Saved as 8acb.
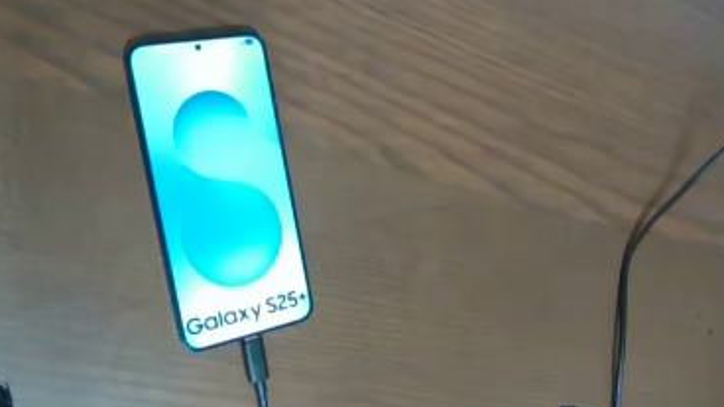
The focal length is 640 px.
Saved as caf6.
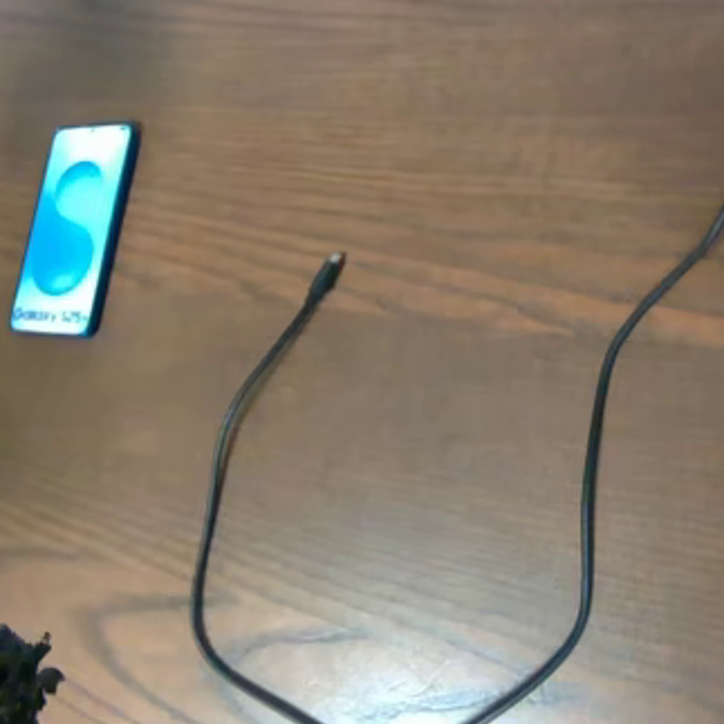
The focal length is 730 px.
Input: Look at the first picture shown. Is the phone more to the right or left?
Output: left
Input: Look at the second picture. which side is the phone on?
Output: left
